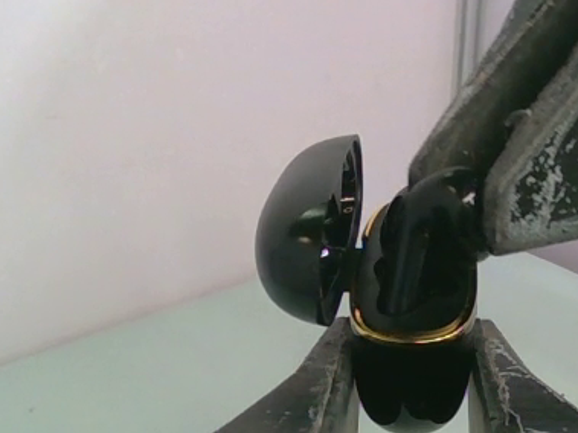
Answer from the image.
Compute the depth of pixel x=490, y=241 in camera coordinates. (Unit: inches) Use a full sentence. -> Along the camera's viewing axis, pixel x=490, y=241 is 4.1 inches out.
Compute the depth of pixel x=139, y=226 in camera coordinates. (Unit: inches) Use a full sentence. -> Along the camera's viewing axis, pixel x=139, y=226 is 28.8 inches out.
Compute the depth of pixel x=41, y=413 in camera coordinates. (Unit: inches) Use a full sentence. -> Along the camera's viewing axis, pixel x=41, y=413 is 24.3 inches out.
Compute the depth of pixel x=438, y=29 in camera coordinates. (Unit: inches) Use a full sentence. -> Along the camera's viewing axis, pixel x=438, y=29 is 34.7 inches out.
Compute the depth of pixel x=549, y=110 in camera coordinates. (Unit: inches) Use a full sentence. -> Along the camera's viewing axis, pixel x=549, y=110 is 4.1 inches out.
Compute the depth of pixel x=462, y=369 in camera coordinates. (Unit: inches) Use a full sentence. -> Along the camera's viewing axis, pixel x=462, y=369 is 4.5 inches out.
